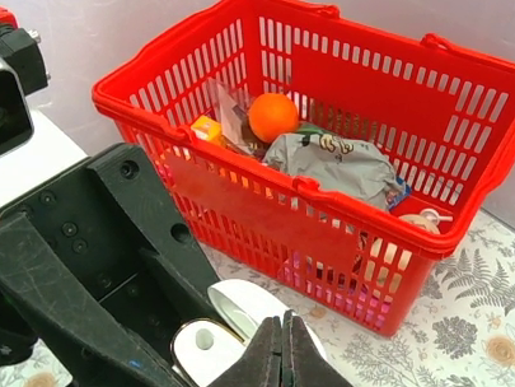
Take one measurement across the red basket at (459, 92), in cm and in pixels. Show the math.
True size ≈ 35.6 cm
Opposite edges: (235, 257), (356, 23)
Size in the image = √((356 − 235)² + (257 − 23)²) = 263 px
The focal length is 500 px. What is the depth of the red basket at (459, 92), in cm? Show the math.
Distance from the camera = focal length × true size ÷ size in the image = 500 × 35.6 ÷ 263 = 67.7 cm
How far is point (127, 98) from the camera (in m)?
0.610
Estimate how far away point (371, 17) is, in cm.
77.9
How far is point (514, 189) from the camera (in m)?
0.743
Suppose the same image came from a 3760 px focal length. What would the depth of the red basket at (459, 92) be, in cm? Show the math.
Distance from the camera = focal length × true size ÷ size in the image = 3760 × 35.6 ÷ 263 = 509.0 cm
